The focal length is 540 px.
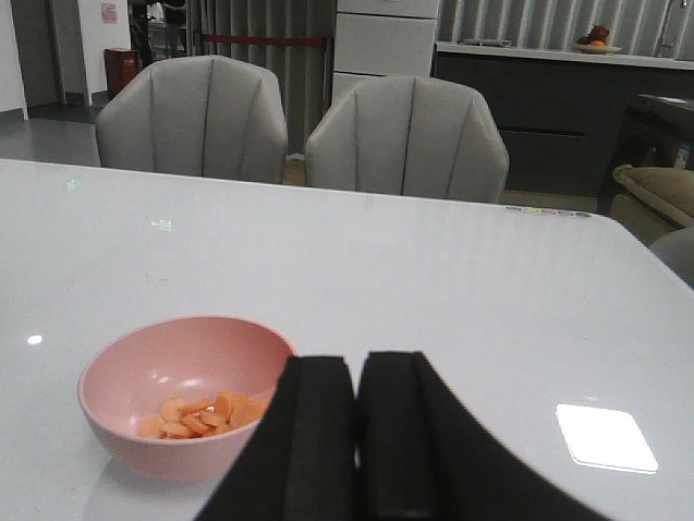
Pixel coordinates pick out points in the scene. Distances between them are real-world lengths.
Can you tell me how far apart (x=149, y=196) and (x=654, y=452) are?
2.385ft

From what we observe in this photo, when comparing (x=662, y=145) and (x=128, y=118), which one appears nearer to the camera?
(x=128, y=118)

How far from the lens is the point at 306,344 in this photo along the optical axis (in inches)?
19.20

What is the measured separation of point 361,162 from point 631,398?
0.980 meters

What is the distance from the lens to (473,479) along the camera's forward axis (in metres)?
0.074

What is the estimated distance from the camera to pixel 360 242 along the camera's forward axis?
72.6 cm

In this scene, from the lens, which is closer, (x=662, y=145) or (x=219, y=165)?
(x=219, y=165)

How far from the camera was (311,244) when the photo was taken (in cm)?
70.6

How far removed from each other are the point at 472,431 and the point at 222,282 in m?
0.526

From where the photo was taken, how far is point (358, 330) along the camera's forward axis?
519 millimetres

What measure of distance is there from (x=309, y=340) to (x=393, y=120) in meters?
0.962

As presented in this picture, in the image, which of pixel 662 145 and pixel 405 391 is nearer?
pixel 405 391

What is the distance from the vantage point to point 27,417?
1.248 ft

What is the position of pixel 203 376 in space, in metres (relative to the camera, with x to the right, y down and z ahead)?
(-0.109, 0.088, 0.410)

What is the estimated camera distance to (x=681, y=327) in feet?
1.891

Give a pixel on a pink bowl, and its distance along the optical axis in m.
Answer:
(185,394), 0.401 m

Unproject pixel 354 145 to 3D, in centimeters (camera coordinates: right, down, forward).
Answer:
(1.9, -28.7, 133.0)

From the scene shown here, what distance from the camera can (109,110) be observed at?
131.2 cm

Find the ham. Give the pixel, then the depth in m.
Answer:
(206, 413), 0.376 m
